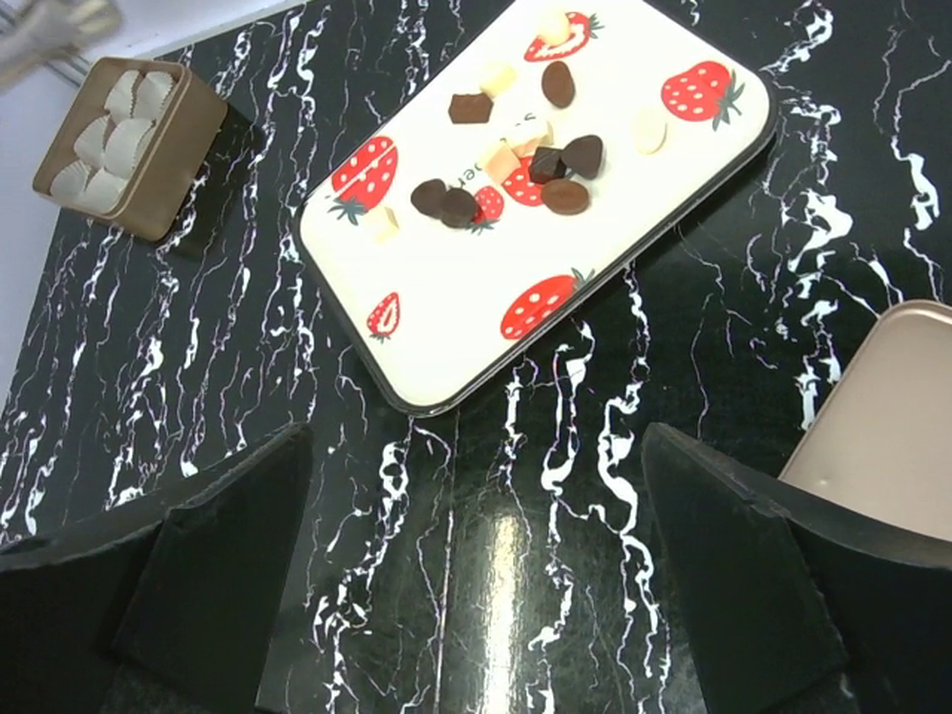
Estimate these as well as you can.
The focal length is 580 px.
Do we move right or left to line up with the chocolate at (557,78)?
Right, no doubt.

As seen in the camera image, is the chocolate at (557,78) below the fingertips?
No.

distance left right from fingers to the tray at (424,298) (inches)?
It's 1.7 inches left.

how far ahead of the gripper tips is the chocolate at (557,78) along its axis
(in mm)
About 390 millimeters, forward only.

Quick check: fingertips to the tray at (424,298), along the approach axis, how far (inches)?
10.4 inches in the pointing direction.

